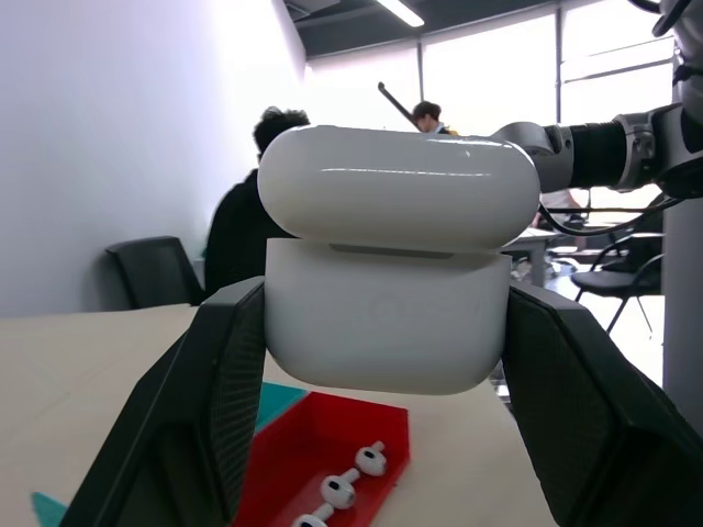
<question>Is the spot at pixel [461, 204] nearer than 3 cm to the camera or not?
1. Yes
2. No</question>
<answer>2</answer>
